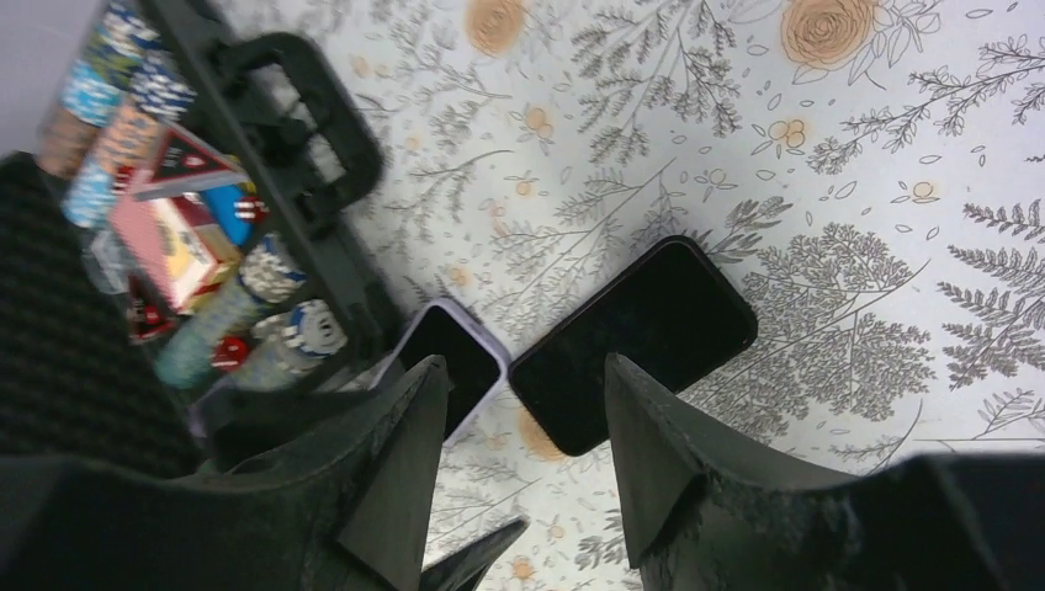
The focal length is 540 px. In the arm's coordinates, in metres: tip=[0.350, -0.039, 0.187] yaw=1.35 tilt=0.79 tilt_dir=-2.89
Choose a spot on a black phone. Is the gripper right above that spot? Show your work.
Black phone: pixel (669, 317)
Spot straight below the gripper: (655, 281)
Gap right in the image ~ 0.009 m
Gap up in the image ~ -0.020 m
Image right, in the arm's axes = (cos(yaw), sin(yaw)) = (cos(1.35), sin(1.35)) = (0.219, 0.976)
Image up, in the arm's axes = (-sin(yaw), cos(yaw)) = (-0.976, 0.219)
Move = gap right * image right + gap up * image up = 0.009 * (0.219, 0.976) + (-0.020) * (-0.976, 0.219) = (0.021, 0.004) m
Goal = tip + move = (0.350, -0.039) + (0.021, 0.004) = (0.371, -0.035) m
Length of the move = sqrt(0.021**2 + 0.004**2) = 0.021 m
Lined up (within 0.02 m)? 0.021 >= 0.02, so no
